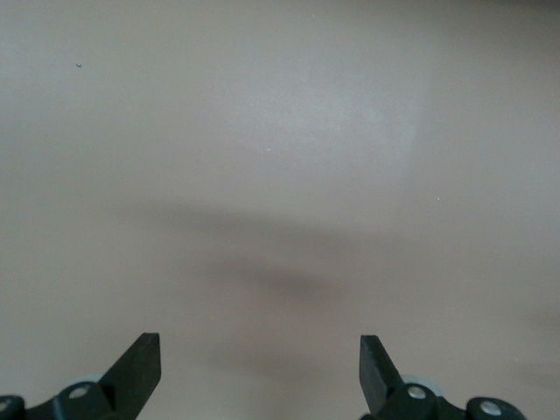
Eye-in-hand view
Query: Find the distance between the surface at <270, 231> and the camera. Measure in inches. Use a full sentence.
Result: In camera coordinates, the surface at <270, 231> has a depth of 21.2 inches.
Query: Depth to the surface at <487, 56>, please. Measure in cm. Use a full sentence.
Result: Seen from the camera, the surface at <487, 56> lies at a depth of 48.9 centimeters.
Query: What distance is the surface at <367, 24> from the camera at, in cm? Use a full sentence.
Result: The range from the camera to the surface at <367, 24> is 48.7 centimeters.
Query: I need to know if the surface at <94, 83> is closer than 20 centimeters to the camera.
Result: no
